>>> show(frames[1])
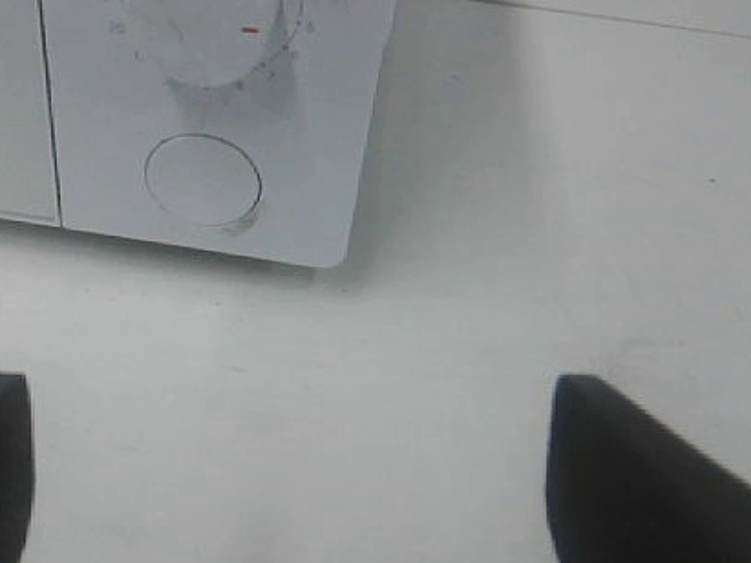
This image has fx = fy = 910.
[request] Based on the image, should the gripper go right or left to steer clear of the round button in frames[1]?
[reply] Right
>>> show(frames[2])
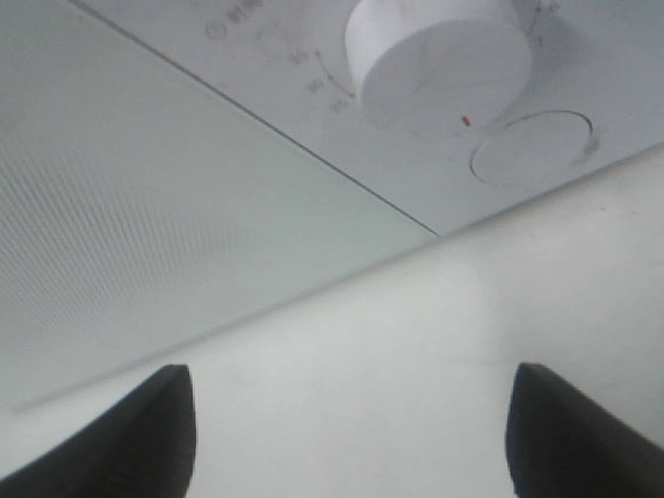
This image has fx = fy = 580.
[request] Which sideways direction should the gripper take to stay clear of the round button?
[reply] Left
